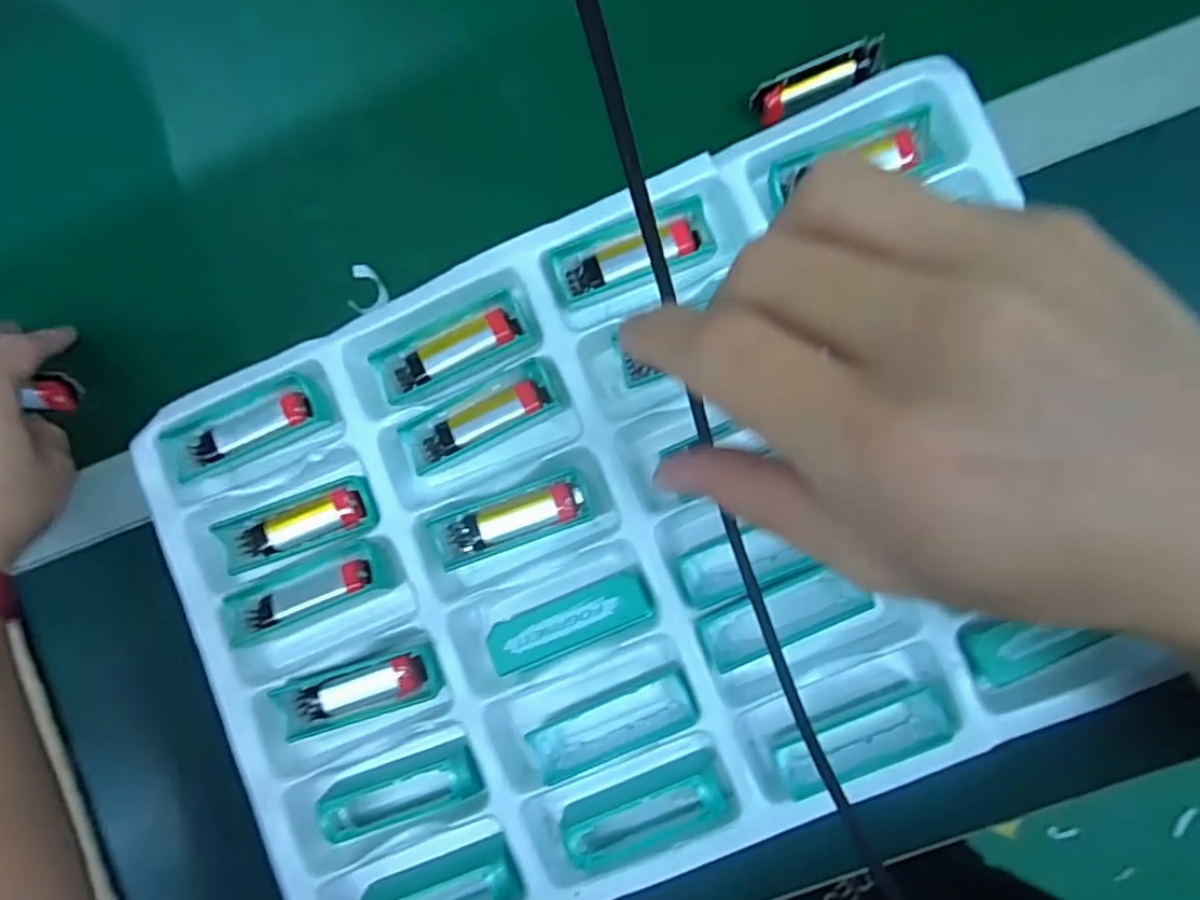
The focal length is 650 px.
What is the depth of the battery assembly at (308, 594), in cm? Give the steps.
Endpoints: (245, 618), (371, 567)
Actual span ~ 6.9 cm
Span in the image = sqrt((371 - 245)**2 + (618 - 567)**2) = 136 px
Depth = focal length * actual span / span in the image = 650 * 6.9 / 136 = 33.0 cm
